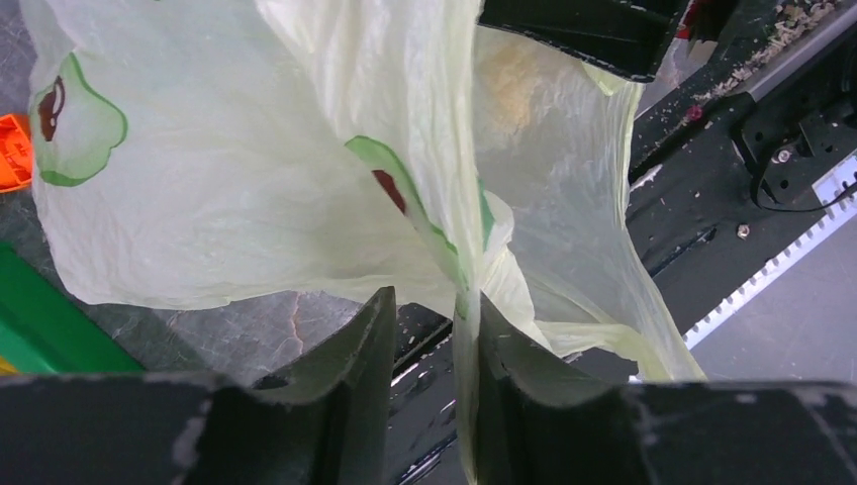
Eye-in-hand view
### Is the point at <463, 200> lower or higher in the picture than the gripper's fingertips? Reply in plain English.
In the picture, the point at <463, 200> appears higher than the gripper's fingertips.

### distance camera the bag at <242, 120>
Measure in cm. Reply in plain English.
The range from the camera to the bag at <242, 120> is 22.8 cm.

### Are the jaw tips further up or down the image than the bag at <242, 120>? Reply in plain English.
The jaw tips are further down in the image.

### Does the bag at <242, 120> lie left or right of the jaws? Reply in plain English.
With respect to the fingers, the bag at <242, 120> is located on the left.

